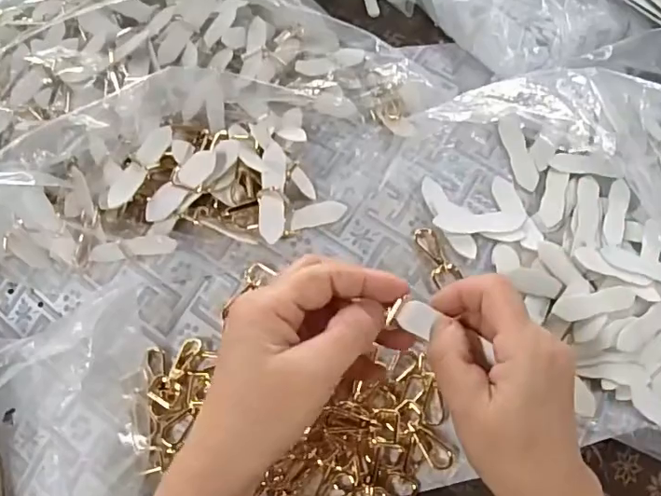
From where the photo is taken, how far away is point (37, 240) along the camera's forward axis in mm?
384

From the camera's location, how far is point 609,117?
1.404ft

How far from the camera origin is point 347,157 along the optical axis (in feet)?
1.409

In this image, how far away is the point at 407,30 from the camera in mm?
497

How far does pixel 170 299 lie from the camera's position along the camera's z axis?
1.245ft

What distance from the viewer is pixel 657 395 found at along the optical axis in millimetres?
337

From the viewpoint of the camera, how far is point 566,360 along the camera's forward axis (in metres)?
0.260

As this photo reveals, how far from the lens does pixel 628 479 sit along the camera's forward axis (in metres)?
0.325

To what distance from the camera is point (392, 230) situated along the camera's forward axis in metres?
0.403
